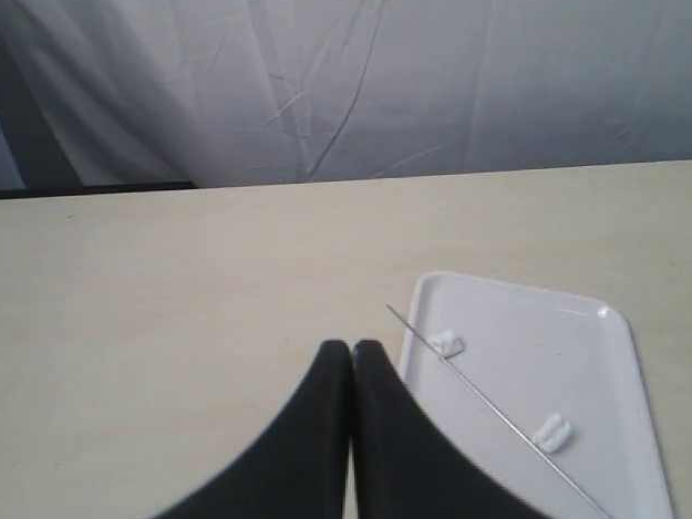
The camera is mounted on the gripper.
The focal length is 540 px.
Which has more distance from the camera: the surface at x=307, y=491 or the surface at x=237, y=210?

the surface at x=237, y=210

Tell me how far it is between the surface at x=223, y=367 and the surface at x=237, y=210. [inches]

approx. 9.1 inches

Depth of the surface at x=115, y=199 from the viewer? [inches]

approx. 25.3 inches

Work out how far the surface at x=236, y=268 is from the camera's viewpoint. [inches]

approx. 22.2 inches

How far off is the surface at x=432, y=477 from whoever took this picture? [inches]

approx. 2.8 inches

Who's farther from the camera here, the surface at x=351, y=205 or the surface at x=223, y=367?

the surface at x=351, y=205

